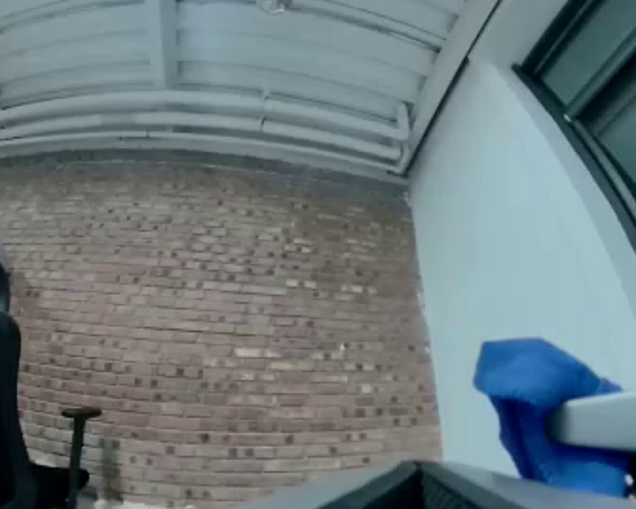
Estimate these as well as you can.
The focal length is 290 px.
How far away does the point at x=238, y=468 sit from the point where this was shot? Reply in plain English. From the viewpoint of this photo, the point at x=238, y=468 is 39.5in away.
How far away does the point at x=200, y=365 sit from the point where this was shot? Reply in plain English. From the viewpoint of this photo, the point at x=200, y=365 is 49.1in away.
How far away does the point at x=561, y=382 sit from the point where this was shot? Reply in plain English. From the viewpoint of this photo, the point at x=561, y=382 is 4.1in away.
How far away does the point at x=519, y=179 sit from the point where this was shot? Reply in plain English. From the viewpoint of this photo, the point at x=519, y=179 is 39.6in away.
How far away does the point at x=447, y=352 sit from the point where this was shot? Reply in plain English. From the viewpoint of this photo, the point at x=447, y=352 is 49.2in away.
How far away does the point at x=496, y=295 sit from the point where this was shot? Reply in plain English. From the viewpoint of this photo, the point at x=496, y=295 is 39.6in away.
